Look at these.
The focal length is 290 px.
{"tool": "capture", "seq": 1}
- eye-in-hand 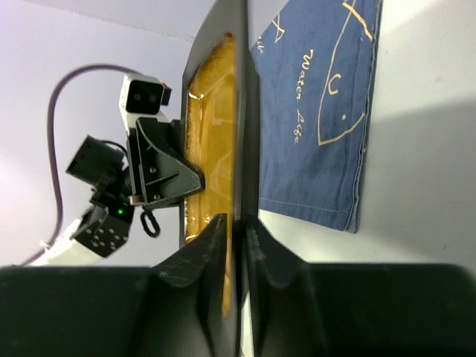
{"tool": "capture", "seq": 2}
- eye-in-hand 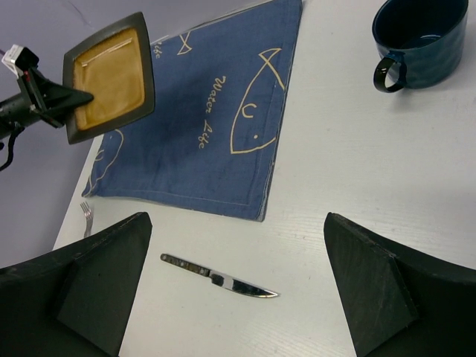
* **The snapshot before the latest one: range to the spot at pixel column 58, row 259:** 16.3 in
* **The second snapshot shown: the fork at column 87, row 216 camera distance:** 28.0 in
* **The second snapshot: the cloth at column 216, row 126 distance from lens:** 21.5 in
